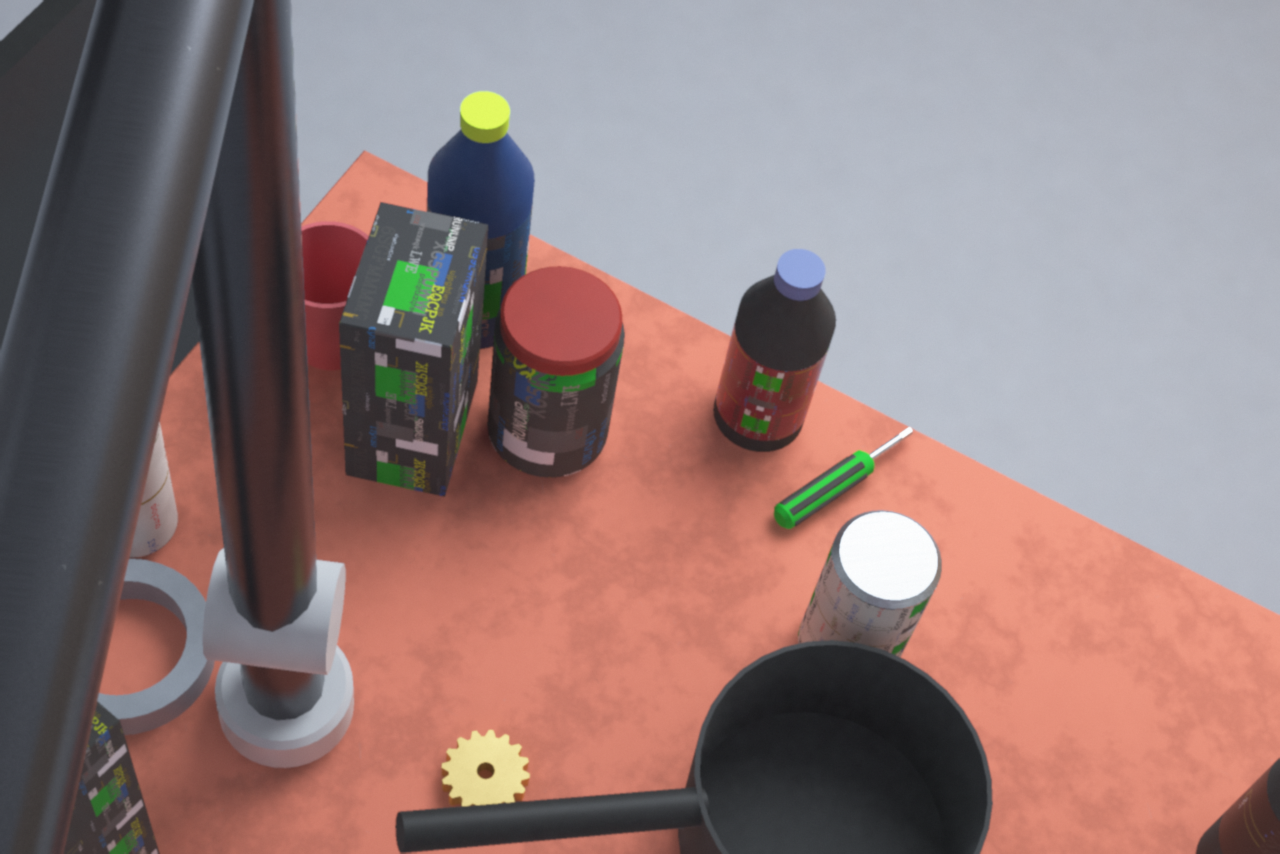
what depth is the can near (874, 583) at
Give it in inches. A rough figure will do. 44
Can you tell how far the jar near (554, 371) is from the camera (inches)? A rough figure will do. 46
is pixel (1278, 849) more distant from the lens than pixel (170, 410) no
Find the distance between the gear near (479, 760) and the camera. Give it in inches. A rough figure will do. 45
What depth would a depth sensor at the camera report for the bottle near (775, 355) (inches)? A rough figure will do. 47
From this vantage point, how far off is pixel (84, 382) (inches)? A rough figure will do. 20
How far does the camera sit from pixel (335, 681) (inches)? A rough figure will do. 45
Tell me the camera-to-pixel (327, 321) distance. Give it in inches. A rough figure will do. 49
